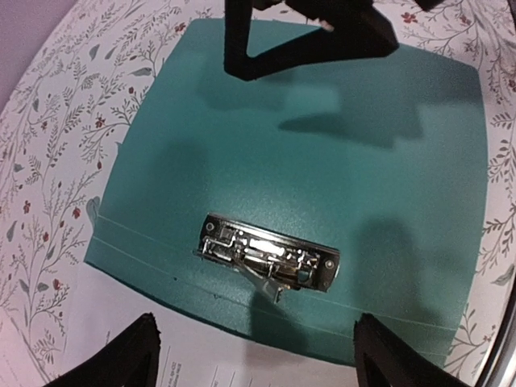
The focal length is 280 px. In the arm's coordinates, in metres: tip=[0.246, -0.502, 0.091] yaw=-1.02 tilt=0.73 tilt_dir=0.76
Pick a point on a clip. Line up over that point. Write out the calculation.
Clip: pixel (276, 261)
Going straight down, the gripper lands at: (280, 302)
Error right in the picture ≈ -0.002 m
Error up in the picture ≈ 0.028 m
Picture right, in the arm's axes = (cos(yaw), sin(yaw)) = (cos(-1.02), sin(-1.02)) = (0.523, -0.852)
Picture up, in the arm's axes = (-sin(yaw), cos(yaw)) = (0.852, 0.523)
Move = error right × picture right + error up × picture up = -0.002 × (0.523, -0.852) + 0.028 × (0.852, 0.523) = (0.023, 0.016) m
Target = tip + move = (0.246, -0.502) + (0.023, 0.016) = (0.269, -0.486) m
Length of the move = √(0.023² + 0.016²) = 0.028 m
Lined up to begin with (within 0.02 m)? 0.028 ≥ 0.02, so no
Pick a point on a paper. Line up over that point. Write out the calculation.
Paper: pixel (201, 355)
Going straight down, the gripper lands at: (280, 302)
Error right in the picture ≈ -0.055 m
Error up in the picture ≈ -0.042 m
Picture right, in the arm's axes = (cos(yaw), sin(yaw)) = (cos(-1.02), sin(-1.02)) = (0.523, -0.852)
Picture up, in the arm's axes = (-sin(yaw), cos(yaw)) = (0.852, 0.523)
Move = error right × picture right + error up × picture up = -0.055 × (0.523, -0.852) + (-0.042) × (0.852, 0.523) = (-0.065, 0.025) m
Target = tip + move = (0.246, -0.502) + (-0.065, 0.025) = (0.181, -0.477) m
Length of the move = √((-0.065)² + 0.025²) = 0.070 m
Lined up to begin with (within 0.02 m)? 0.070 ≥ 0.02, so no
